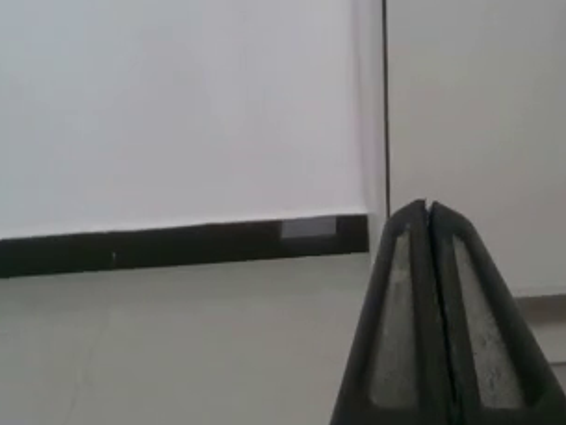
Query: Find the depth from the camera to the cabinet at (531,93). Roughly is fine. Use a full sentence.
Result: The cabinet at (531,93) is at a depth of 0.49m.
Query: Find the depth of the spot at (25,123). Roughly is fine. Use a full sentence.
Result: The spot at (25,123) is at a depth of 0.79m.
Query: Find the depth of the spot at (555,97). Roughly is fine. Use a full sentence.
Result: The spot at (555,97) is at a depth of 0.49m.
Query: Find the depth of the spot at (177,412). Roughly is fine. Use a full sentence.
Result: The spot at (177,412) is at a depth of 0.71m.
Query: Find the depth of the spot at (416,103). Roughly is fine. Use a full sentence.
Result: The spot at (416,103) is at a depth of 0.49m.
